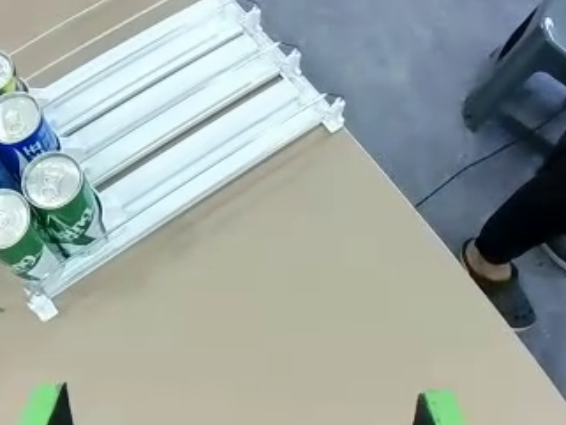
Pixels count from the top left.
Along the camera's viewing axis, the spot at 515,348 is 0.627 m out.
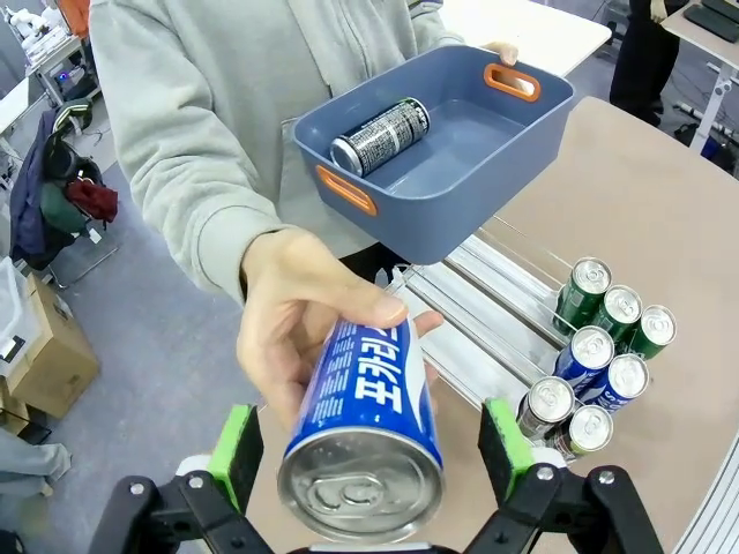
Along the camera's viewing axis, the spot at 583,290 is 0.449 m out.
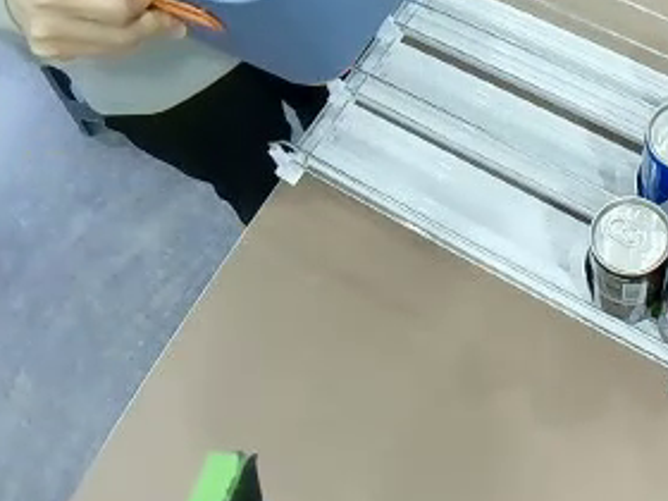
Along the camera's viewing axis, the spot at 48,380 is 1.727 m out.
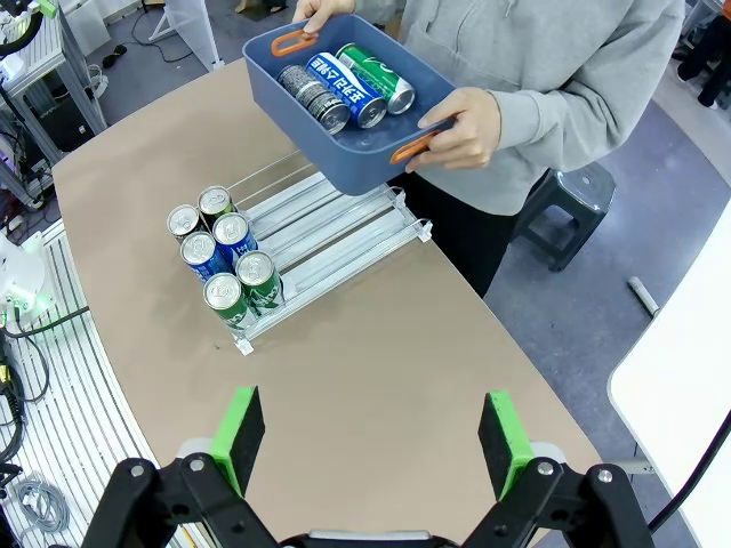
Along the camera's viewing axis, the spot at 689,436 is 0.609 m out.
